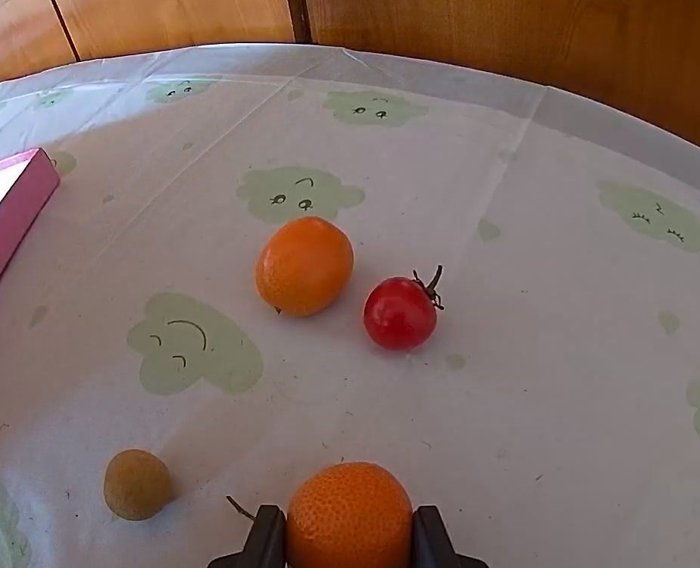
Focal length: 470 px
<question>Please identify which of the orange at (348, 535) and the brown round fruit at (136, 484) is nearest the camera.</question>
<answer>the orange</answer>
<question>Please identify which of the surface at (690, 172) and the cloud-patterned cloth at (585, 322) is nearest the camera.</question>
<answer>the cloud-patterned cloth at (585, 322)</answer>
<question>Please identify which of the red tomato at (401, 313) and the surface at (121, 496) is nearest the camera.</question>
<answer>the surface at (121, 496)</answer>
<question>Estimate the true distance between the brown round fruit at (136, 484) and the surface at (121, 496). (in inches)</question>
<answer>roughly 0.3 inches</answer>
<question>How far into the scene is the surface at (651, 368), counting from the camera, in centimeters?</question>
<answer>roughly 15.9 centimeters</answer>
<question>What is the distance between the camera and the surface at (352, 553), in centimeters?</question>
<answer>roughly 9.4 centimeters</answer>
